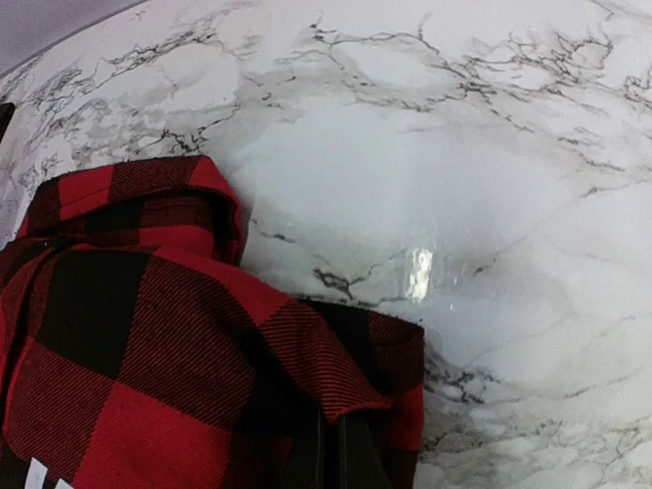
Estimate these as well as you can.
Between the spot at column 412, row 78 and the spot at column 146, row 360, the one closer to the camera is the spot at column 146, row 360.
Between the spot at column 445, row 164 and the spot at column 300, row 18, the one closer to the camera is the spot at column 445, row 164.
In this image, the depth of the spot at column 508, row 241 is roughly 10.4 cm.
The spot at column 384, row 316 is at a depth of 10.0 cm.
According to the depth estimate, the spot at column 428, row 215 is 11.4 cm from the camera.
